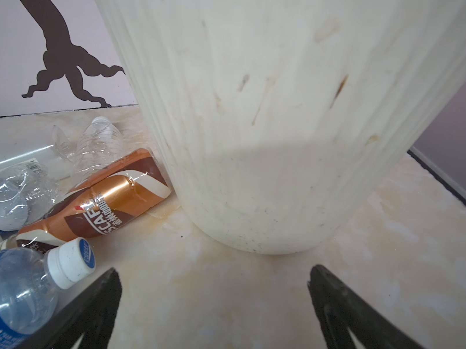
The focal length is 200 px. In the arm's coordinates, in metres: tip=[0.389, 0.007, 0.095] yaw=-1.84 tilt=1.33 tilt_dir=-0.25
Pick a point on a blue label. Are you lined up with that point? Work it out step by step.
Blue label: at (87, 253)
Going straight down, the gripper lands at: (221, 325)
Gap right in the image ≈ -0.108 m
Gap up in the image ≈ 0.041 m
Image right, in the arm's axes = (cos(yaw), sin(yaw)) = (cos(-1.84), sin(-1.84)) = (-0.266, -0.964)
Image up, in the arm's axes = (-sin(yaw), cos(yaw)) = (0.964, -0.266)
Move = gap right * image right + gap up * image up = -0.108 * (-0.266, -0.964) + 0.041 * (0.964, -0.266) = (0.068, 0.093) m
Target = tip + move = (0.389, 0.007) + (0.068, 0.093) = (0.457, 0.100) m
Distance to move = sqrt(0.068^2 + 0.093^2) = 0.115 m
Lined up (within 0.02 m)? 0.115 >= 0.02, so no
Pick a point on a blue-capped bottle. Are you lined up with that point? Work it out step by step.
Blue-capped bottle: at (0, 297)
Going straight down, the gripper lands at: (221, 325)
Gap right in the image ≈ -0.134 m
Gap up in the image ≈ 0.005 m
Image right, in the arm's axes = (cos(yaw), sin(yaw)) = (cos(-1.84), sin(-1.84)) = (-0.266, -0.964)
Image up, in the arm's axes = (-sin(yaw), cos(yaw)) = (0.964, -0.266)
Move = gap right * image right + gap up * image up = -0.134 * (-0.266, -0.964) + 0.005 * (0.964, -0.266) = (0.040, 0.128) m
Target = tip + move = (0.389, 0.007) + (0.040, 0.128) = (0.429, 0.135) m
Distance to move = sqrt(0.040^2 + 0.128^2) = 0.134 m
Lined up (within 0.02 m)? 0.134 >= 0.02, so no
